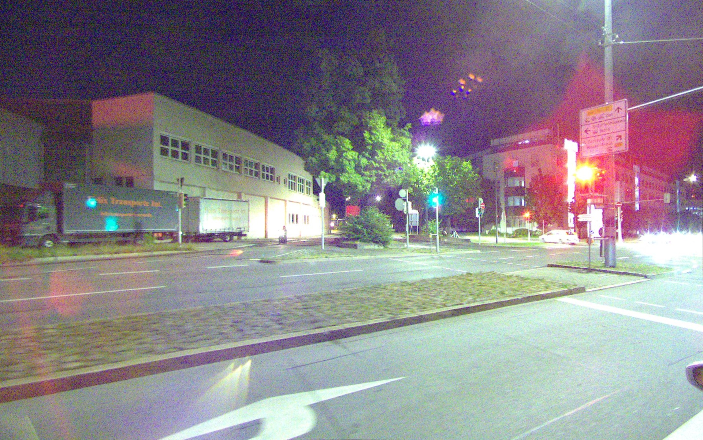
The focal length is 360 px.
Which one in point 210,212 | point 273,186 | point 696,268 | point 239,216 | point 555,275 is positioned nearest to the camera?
point 555,275

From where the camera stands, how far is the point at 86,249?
53.1 feet

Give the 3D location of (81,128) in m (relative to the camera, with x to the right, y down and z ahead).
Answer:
(-24.10, -7.99, 31.81)

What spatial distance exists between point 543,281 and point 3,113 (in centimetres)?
3683

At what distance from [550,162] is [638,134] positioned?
58.8 m

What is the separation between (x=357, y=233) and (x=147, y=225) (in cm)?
1450

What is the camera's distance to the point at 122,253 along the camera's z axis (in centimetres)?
1754

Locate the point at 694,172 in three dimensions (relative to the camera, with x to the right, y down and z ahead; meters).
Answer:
(49.23, -6.93, 52.22)

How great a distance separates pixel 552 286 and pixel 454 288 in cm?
238

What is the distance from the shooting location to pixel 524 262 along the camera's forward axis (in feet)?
48.3

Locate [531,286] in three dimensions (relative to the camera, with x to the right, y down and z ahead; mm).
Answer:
(3854, 1330, 7843)

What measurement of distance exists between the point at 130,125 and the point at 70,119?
278 inches

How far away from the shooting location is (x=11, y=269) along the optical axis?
10.8 metres

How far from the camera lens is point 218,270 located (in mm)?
11098

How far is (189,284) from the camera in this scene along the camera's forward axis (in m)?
8.35

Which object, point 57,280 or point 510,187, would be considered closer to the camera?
point 57,280

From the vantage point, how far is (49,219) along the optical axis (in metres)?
19.8

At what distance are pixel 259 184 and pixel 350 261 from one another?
31.4 m

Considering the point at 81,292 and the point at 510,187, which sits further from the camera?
the point at 510,187

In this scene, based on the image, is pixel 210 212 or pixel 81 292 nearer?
pixel 81 292

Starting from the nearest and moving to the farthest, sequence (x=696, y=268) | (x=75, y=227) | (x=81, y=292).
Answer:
(x=81, y=292) < (x=696, y=268) < (x=75, y=227)

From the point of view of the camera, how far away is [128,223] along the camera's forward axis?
78.0 ft

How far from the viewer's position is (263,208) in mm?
44429
